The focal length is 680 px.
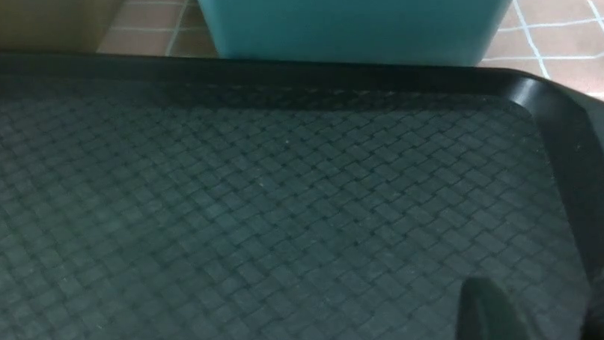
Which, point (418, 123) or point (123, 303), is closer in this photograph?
point (123, 303)

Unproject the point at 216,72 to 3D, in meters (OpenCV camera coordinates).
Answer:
(-0.054, -0.062, 0.429)

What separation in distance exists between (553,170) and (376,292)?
13.1 cm

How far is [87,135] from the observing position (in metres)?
0.390

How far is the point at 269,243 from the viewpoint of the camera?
32.4 centimetres

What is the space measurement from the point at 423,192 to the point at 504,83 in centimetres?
11.0

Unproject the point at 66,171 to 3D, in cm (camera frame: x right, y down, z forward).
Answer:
(-12.6, 0.1, 36.5)

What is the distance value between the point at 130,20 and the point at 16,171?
0.585 ft

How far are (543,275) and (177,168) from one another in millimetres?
192

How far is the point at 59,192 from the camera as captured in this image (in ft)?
1.158

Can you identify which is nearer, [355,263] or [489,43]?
[355,263]

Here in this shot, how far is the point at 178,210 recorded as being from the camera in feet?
1.123

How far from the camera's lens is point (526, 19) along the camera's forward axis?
0.492 metres

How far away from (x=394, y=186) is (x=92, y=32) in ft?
0.768

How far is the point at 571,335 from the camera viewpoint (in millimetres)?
285

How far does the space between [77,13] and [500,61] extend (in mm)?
276

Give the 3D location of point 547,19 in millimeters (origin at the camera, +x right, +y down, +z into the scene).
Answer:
(177, -108, 489)

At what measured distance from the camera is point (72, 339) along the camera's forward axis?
284mm

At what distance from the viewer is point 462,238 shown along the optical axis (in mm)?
327

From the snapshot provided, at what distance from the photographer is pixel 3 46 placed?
1.467 ft

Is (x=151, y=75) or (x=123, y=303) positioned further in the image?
(x=151, y=75)
